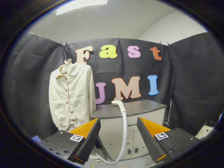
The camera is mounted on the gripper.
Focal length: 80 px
farther item, the spot at column 125, row 65 vs the grey-topped white cabinet at column 132, row 112: The spot at column 125, row 65
depth reading for the spot at column 63, row 54: 0.889 m
viewer distance to the spot at column 67, row 73: 0.496 m
camera-to-spot at column 142, row 108 distance: 0.452 m
lens-to-spot at column 78, row 55 distance: 0.898 m
the spot at column 162, row 88 distance from viewpoint: 0.834 m
camera-to-spot at column 129, row 107 distance: 0.538 m
the spot at column 129, row 107 → the spot at column 67, row 73 length: 0.556 m
